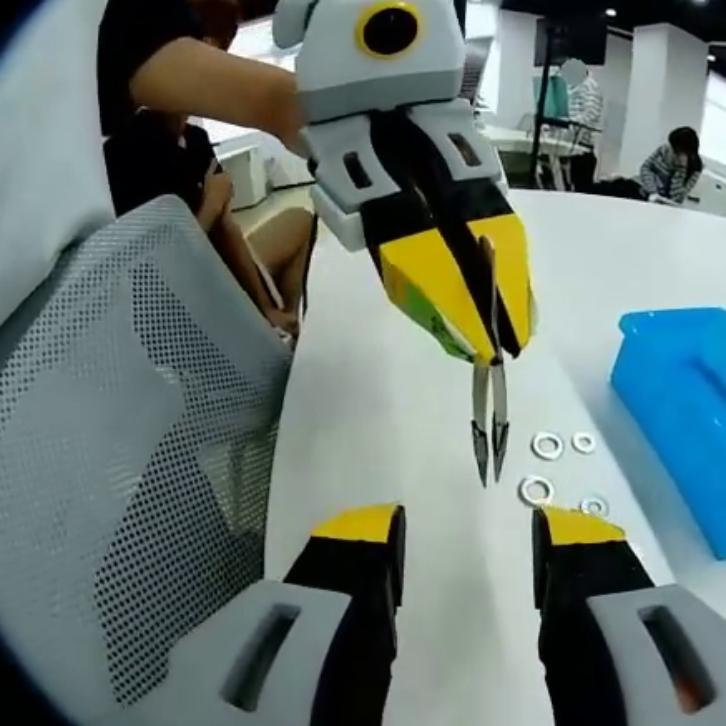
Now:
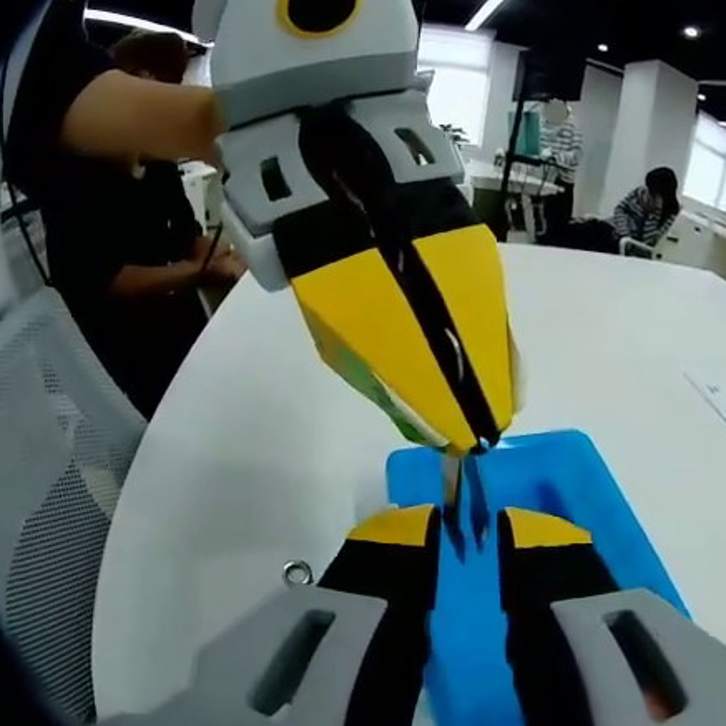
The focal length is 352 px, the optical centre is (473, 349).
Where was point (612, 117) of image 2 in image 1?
[624, 78]
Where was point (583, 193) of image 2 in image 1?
[603, 153]
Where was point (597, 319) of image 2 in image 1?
[674, 253]
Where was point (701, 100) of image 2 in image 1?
[712, 61]
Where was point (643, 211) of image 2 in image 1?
[669, 169]
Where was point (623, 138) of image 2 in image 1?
[638, 99]
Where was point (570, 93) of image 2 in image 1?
[594, 59]
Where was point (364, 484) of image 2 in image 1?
[568, 366]
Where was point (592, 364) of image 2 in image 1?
[686, 284]
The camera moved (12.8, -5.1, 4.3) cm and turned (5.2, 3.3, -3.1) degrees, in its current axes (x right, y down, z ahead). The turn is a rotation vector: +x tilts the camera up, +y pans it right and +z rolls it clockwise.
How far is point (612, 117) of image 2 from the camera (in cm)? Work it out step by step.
In image 1: (624, 78)
Lens distortion: too large to triangulate
Depth by eye ~ 369.0 cm
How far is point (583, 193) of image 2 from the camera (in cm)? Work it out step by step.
In image 1: (603, 153)
Lens distortion: too large to triangulate
Depth by eye ~ 421.0 cm
